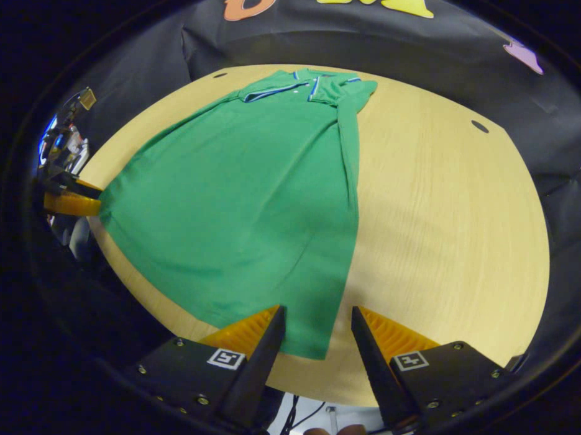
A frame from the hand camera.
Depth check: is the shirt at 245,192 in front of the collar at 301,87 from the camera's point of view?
Yes
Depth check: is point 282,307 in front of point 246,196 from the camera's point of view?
Yes
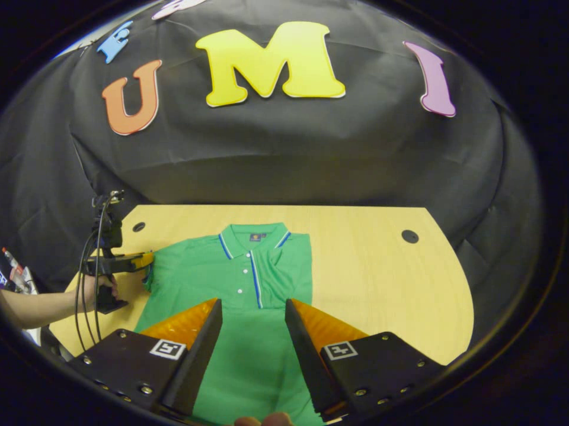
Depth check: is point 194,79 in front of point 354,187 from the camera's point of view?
Yes
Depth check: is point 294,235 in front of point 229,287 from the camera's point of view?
No
